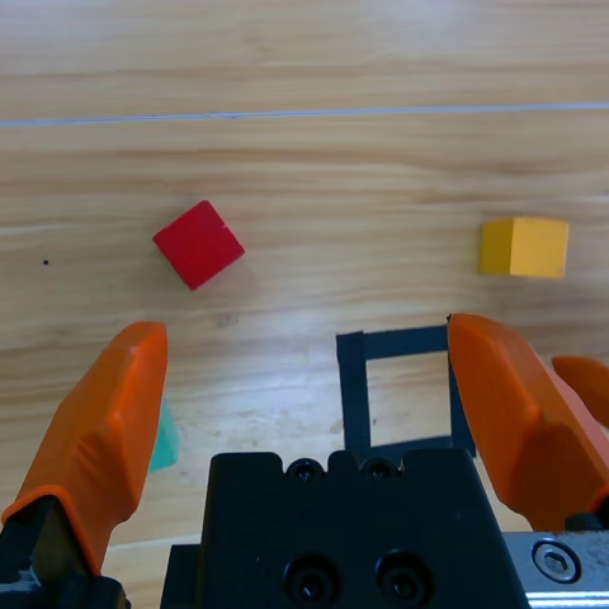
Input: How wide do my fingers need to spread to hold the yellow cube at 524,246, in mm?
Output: The yellow cube at 524,246: about 39 millimeters.
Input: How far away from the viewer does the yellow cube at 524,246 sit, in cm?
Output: Maybe 32.6 centimeters.
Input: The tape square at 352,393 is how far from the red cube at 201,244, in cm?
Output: Just about 15.2 centimeters.
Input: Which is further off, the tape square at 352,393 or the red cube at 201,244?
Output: Looks like the tape square.
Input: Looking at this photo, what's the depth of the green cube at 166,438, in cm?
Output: Its depth is about 30.3 centimeters.
